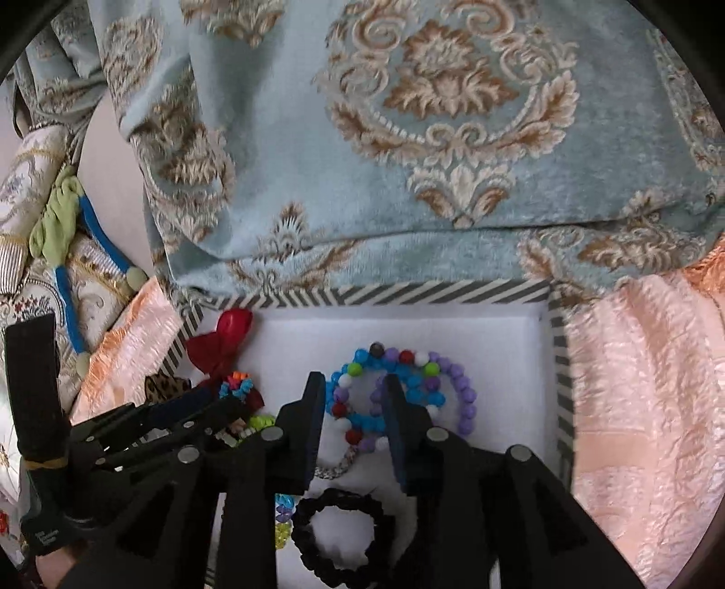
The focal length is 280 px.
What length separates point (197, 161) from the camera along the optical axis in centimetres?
28.7

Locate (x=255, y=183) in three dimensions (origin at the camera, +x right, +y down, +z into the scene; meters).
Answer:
(-0.103, -0.136, 0.267)

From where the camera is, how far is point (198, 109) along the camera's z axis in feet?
0.812

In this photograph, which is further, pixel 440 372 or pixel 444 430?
pixel 440 372

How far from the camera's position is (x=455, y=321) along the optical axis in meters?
0.181

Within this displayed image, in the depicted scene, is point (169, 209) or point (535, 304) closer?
point (535, 304)

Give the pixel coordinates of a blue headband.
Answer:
[105,241]

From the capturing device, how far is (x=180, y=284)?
36.2 cm

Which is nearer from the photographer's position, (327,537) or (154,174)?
(327,537)

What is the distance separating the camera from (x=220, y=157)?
0.249 meters

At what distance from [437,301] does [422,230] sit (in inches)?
2.74

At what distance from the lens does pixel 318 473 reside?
0.499 ft

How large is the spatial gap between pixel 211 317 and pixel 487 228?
28.7 centimetres

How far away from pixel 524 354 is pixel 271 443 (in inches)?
6.02

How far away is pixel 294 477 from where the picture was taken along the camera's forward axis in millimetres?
62

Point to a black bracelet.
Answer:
[338, 535]

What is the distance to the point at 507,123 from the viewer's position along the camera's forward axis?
0.143m

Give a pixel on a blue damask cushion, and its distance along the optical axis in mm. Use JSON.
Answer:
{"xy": [431, 136], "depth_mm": 175}

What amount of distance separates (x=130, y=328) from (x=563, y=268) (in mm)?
614

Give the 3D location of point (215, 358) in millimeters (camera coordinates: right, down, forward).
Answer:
(-121, 44, 227)
